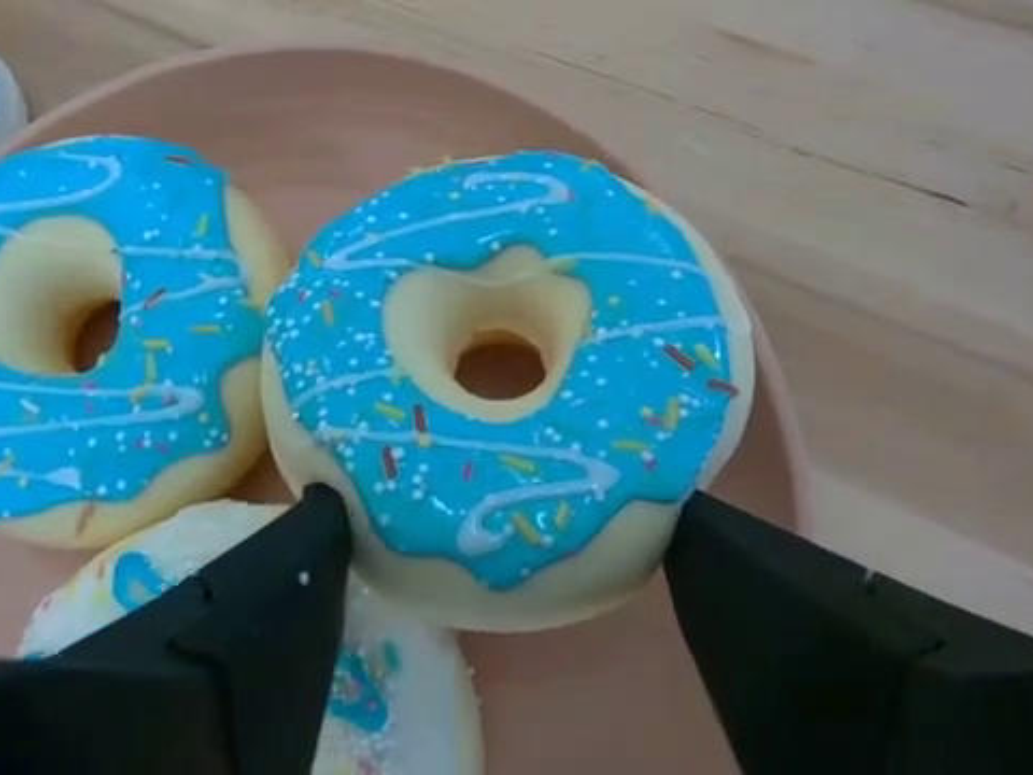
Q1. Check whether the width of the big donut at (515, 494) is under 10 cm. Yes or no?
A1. Yes

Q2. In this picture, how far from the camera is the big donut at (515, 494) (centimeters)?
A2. 9.4 cm

